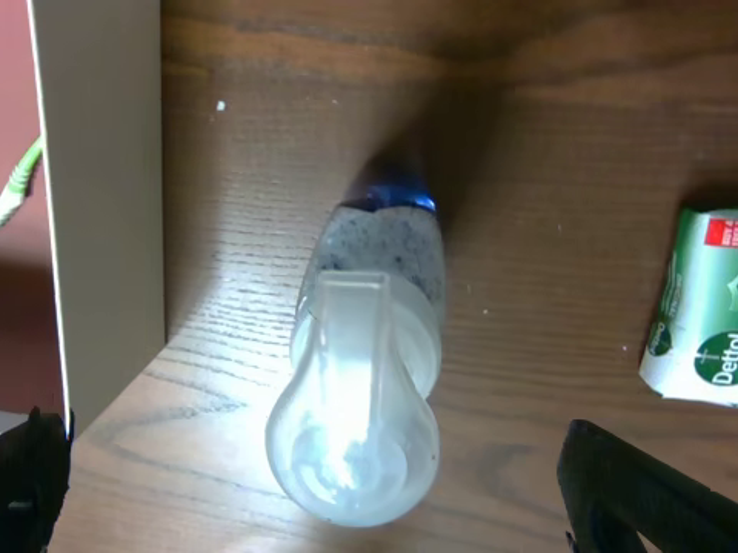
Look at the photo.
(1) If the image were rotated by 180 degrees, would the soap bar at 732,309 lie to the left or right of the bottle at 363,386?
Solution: Left
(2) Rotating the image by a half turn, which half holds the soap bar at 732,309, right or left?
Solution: Left
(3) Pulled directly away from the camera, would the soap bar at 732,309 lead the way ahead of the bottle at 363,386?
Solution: Yes
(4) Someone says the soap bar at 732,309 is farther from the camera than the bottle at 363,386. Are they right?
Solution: Yes
